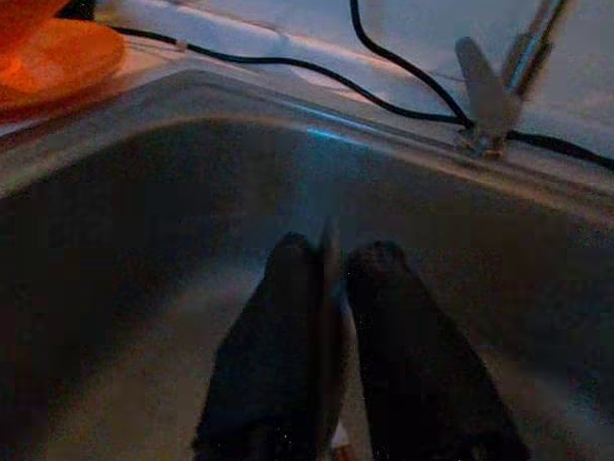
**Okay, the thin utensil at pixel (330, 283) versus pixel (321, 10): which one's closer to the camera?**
the thin utensil at pixel (330, 283)

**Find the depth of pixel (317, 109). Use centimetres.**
around 32.8 cm

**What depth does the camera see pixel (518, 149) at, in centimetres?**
around 34.4 cm

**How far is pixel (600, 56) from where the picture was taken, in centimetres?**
around 31.0 cm

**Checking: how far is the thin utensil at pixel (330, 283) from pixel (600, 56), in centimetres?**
around 34.8 cm

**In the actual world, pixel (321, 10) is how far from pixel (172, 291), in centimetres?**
around 27.1 cm

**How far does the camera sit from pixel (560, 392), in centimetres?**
around 32.1 cm

